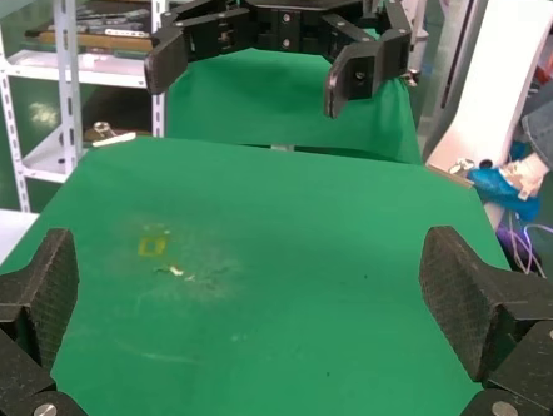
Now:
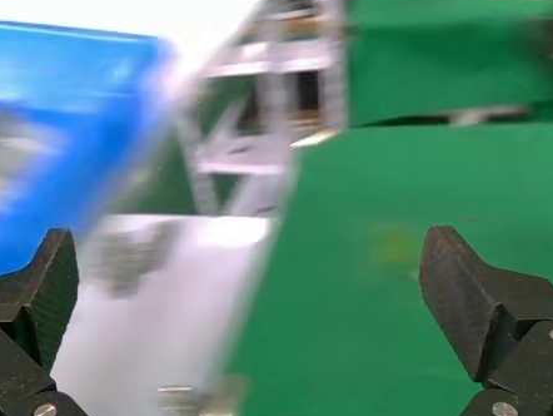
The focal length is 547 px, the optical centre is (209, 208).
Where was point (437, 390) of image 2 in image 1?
[147, 367]
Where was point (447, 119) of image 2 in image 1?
hidden
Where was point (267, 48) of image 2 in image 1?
[97, 60]
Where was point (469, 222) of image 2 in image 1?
[221, 224]
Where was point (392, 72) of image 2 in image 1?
[209, 101]
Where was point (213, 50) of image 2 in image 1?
out of view
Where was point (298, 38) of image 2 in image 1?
[127, 56]
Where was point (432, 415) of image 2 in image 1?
[135, 389]
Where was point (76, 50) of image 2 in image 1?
out of view
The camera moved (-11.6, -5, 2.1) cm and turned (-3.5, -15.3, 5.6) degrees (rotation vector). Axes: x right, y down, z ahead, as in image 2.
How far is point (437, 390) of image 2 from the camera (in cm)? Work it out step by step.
Match in image 1: (147, 367)
Lens distortion: small
Corrected for the turn = (147, 367) rotated by (3.5, 15.3, -5.6) degrees = (308, 331)
Parallax in x = 308 - 437 = -129 px
Pixels from centre = 308 - 209 = 99 px
Depth = (focal length × move right - pixels from centre × move ahead) / parallax = (547 × (-11.6) - 99 × 2.1) / (-129) = (-6345.2 - 207.9) / (-129) = -6553.1 / (-129) = 50.8 cm
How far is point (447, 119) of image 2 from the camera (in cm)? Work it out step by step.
Match in image 1: hidden, so can't triangulate
Depth by eye ≈ 150.1 cm
